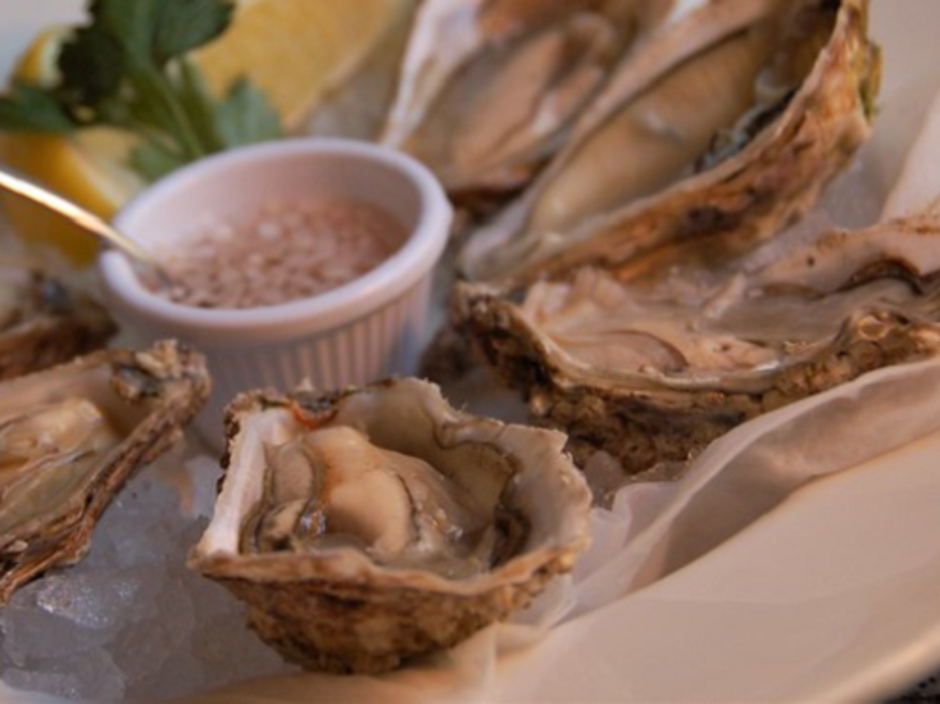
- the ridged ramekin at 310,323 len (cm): 6.4
